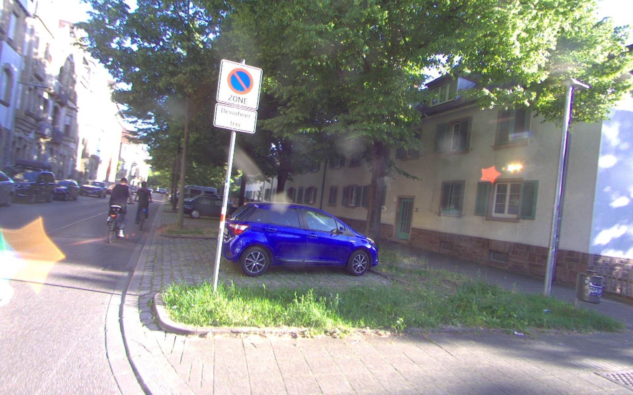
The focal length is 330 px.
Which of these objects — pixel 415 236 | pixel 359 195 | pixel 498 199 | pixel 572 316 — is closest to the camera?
pixel 572 316

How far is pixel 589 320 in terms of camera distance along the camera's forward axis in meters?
5.77

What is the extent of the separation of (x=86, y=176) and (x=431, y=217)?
4679 centimetres

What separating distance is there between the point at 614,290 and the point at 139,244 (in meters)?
15.0

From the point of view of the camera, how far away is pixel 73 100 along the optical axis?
34.3 metres

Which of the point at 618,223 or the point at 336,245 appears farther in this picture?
the point at 618,223

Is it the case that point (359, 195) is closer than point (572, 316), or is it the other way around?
point (572, 316)

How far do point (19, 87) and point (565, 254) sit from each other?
33.5 meters

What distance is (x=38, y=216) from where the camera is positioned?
13.4 metres

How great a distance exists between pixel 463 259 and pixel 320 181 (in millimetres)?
15519

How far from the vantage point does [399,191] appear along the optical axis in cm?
1813

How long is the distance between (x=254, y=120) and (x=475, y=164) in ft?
38.8

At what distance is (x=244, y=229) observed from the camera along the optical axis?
642 cm

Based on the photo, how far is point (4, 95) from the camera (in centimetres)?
2105

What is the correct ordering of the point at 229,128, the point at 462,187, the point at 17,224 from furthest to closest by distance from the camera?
the point at 462,187
the point at 17,224
the point at 229,128

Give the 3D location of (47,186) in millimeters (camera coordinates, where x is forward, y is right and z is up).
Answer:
(18500, -15395, 1082)

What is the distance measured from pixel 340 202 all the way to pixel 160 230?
44.0ft

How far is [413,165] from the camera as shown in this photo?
57.0 ft

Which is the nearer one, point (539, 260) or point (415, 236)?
point (539, 260)

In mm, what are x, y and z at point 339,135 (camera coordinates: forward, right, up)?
(8651, 573, 1819)

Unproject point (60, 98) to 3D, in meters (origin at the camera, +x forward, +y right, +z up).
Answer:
(29.17, -23.12, 9.34)

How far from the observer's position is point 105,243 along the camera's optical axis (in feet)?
28.7

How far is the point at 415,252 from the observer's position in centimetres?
1476
